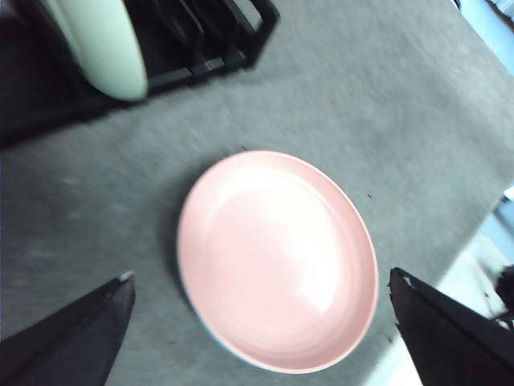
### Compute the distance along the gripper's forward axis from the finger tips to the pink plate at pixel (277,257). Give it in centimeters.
20.9 cm

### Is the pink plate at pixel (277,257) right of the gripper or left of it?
right

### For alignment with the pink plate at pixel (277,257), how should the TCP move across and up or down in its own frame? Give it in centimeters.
right by 1.3 cm, down by 11.4 cm

